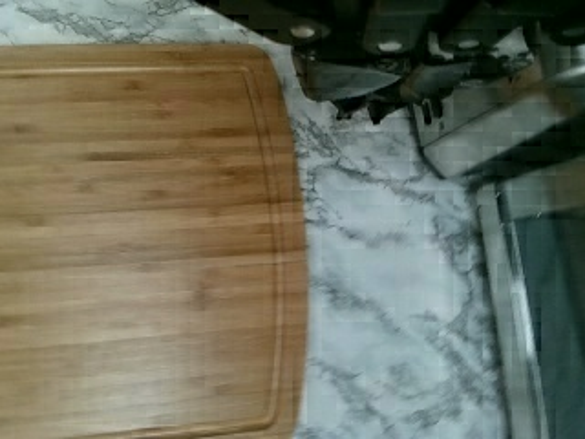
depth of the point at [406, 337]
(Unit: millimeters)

441 mm

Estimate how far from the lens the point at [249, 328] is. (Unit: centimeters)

39.7 cm

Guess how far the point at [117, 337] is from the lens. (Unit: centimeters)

37.9 cm

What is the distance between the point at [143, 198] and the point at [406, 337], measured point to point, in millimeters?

225 mm

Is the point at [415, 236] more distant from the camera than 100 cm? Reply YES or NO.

NO

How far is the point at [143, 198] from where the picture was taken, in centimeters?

39.4 cm

